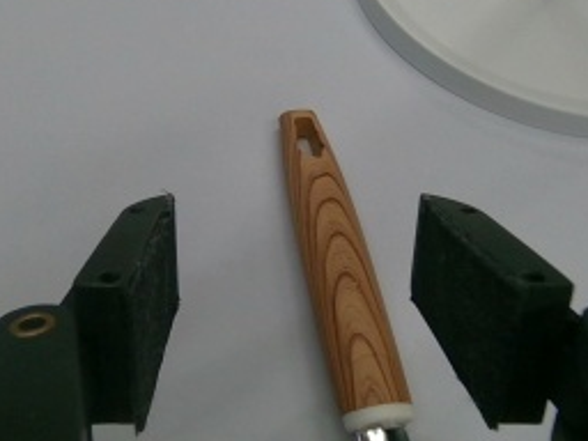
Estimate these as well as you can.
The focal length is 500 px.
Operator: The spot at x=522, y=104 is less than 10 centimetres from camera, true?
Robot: No.
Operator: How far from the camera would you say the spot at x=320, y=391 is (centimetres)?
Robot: Looks like 15.4 centimetres.
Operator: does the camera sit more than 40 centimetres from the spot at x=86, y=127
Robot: No.
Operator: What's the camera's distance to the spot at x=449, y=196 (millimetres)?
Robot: I'd estimate 201 millimetres.
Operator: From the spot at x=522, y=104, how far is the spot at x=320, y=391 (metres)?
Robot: Estimated: 0.154 metres.
